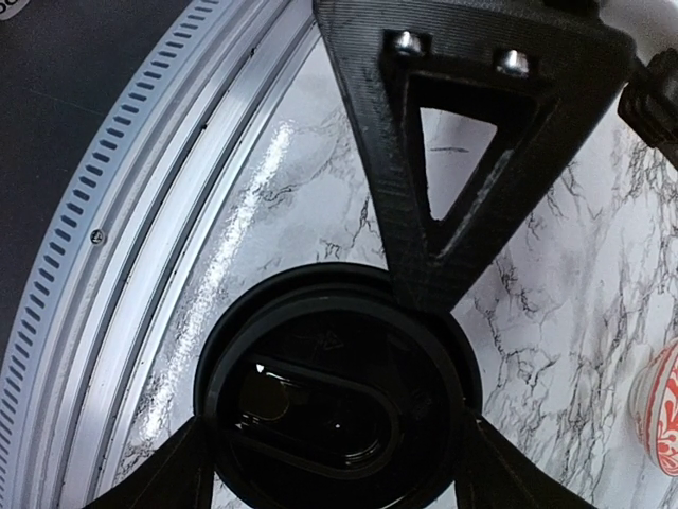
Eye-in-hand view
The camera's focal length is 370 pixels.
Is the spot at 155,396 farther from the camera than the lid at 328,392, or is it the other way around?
spot at 155,396
